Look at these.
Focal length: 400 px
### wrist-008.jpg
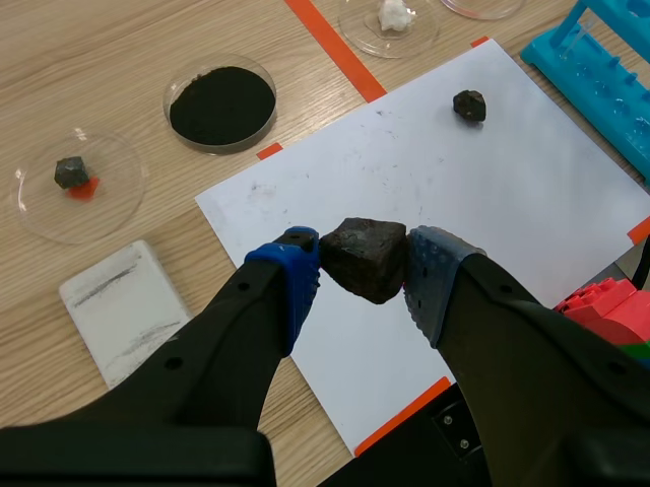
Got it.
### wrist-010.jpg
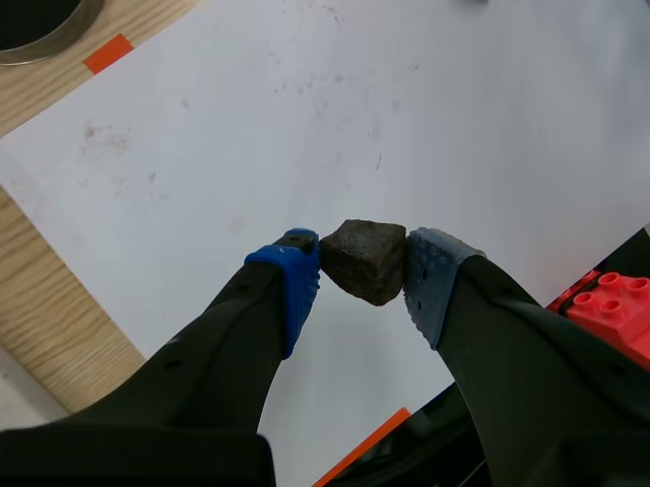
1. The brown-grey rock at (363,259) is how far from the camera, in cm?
11.8
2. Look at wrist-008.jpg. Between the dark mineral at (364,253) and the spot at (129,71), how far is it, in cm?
31.4
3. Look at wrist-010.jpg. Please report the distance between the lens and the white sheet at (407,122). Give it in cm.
18.7
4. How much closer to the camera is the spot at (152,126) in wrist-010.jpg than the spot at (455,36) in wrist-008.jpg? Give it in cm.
18.9
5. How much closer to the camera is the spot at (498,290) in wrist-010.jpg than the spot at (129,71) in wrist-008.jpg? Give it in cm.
23.4
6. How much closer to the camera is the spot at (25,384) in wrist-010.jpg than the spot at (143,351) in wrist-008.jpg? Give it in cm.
8.2
